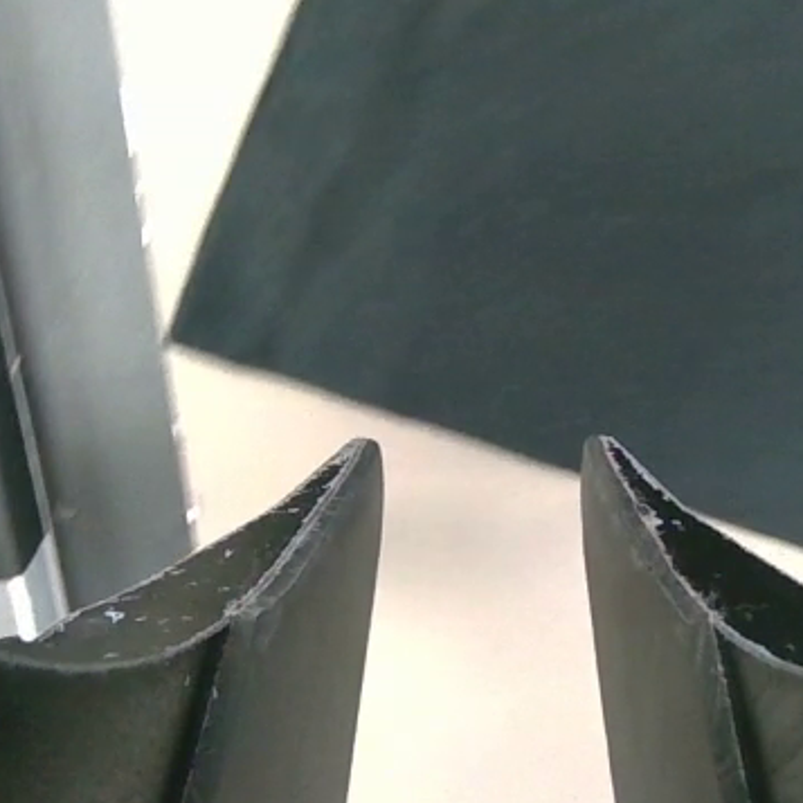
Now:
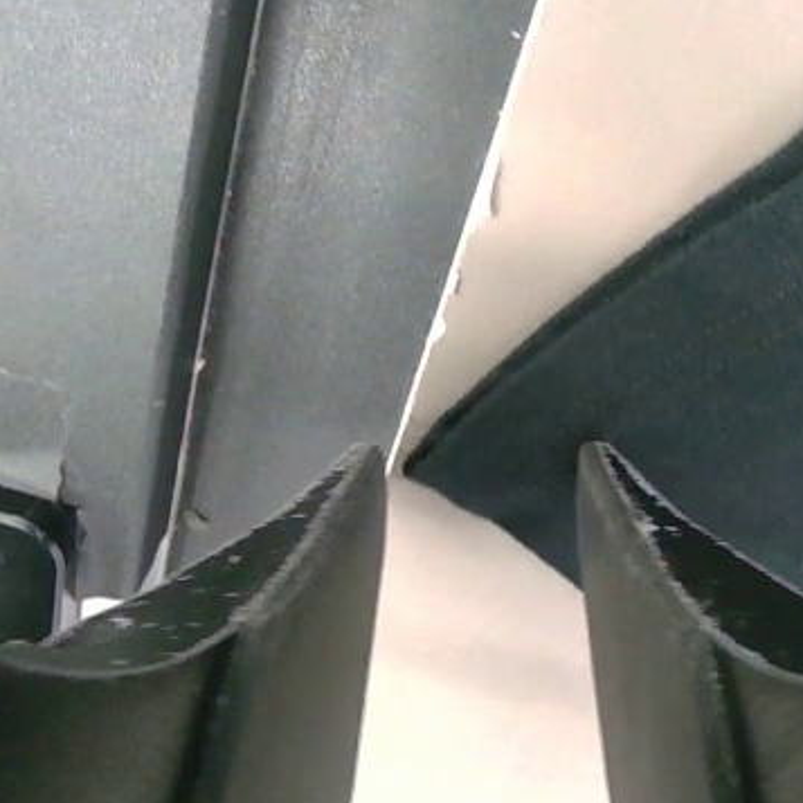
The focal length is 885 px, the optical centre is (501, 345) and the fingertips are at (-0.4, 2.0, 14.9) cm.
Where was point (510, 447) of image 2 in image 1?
[232, 284]
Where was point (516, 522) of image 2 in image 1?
[259, 353]
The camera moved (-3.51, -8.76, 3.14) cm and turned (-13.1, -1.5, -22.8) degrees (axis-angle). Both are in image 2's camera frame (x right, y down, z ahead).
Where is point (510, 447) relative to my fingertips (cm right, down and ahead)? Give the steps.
Same point in image 1: (232, 284)
Lens distortion: small
With the camera's turn undone = (232, 284) rotated by (13.1, 1.5, 22.8) degrees = (330, -22)
Disparity in y = -22 - 447 = -469 px
Pixels from centre = -22 - 345 = -367 px
Depth = (focal length * move down - pixels from centre * move ahead) / disparity = (885 * (-8.76) - (-367) * 3.14) / (-469) = (-7752.6 - (-1152.38)) / (-469) = -6600.22 / (-469) = 14.1 cm
Right of the camera = (x - centre x) * depth / focal length = (510 - 501) * 14.1 / 885 = 0.1 cm
Down from the camera = (y - centre y) * depth / focal length = (447 - 345) * 14.1 / 885 = 1.6 cm
From the fingertips = (right, down, depth) - fingertips = (0.1, 1.6, 14.1) - (-0.4, 2.0, 14.9) = (0.5, -0.4, -0.8) cm
Between the fingers? yes
